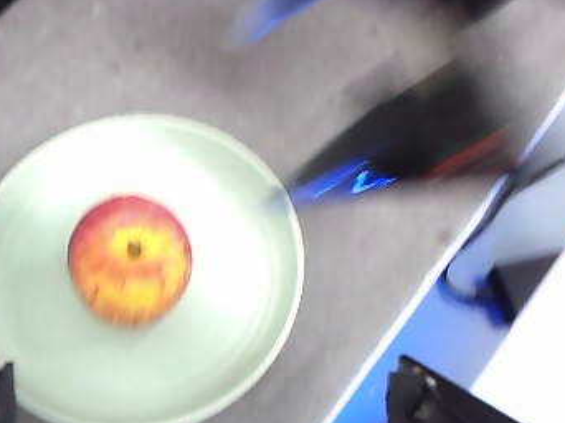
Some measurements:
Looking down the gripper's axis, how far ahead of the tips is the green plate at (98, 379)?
About 26.3cm
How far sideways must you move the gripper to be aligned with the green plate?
6.1cm to the left
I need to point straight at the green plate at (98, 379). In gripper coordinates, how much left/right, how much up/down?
6.1cm to the left and 16.0cm down
